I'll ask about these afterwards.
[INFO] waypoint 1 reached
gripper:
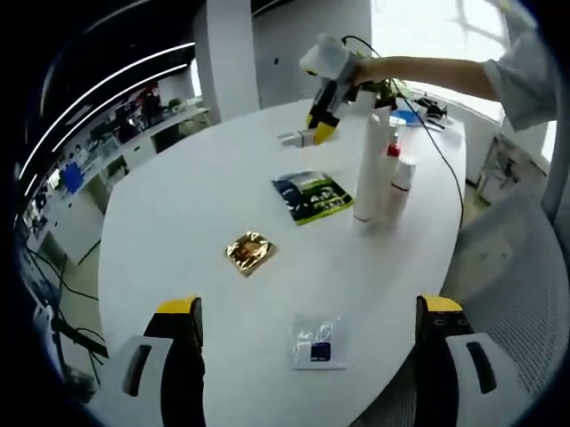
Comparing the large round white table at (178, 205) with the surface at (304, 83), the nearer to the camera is the large round white table at (178, 205).
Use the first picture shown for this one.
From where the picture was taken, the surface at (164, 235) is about 31.0 cm away.
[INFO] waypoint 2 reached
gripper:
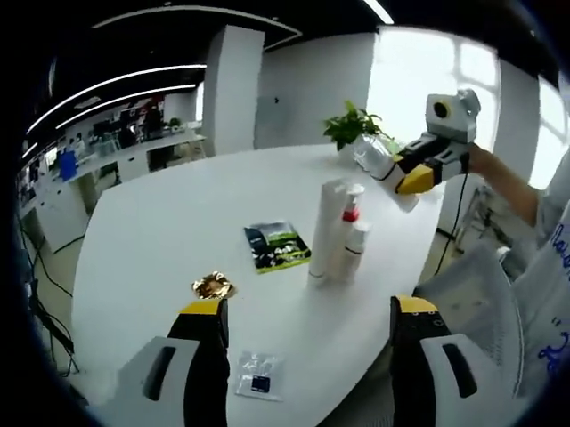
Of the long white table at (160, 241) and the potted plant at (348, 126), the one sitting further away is the potted plant.
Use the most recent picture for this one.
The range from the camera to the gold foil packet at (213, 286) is 28.3 cm.
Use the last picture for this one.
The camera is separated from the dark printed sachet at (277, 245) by 39.0 cm.
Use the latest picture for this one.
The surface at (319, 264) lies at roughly 27.8 cm from the camera.
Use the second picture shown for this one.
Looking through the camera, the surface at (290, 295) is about 29.1 cm away.
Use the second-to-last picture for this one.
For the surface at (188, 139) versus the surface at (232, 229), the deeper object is the surface at (188, 139).
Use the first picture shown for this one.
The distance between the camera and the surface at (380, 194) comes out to 24.3 cm.
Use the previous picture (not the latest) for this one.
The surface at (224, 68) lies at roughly 179.0 cm from the camera.
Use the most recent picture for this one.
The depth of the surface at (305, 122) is 274.4 cm.
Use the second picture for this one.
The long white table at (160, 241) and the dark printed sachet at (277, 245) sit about 28.6 cm from each other.
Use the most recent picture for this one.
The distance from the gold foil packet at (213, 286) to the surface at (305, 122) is 297.7 cm.
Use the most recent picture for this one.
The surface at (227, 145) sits 256.5 cm from the camera.
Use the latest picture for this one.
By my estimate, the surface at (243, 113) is 246.8 cm from the camera.
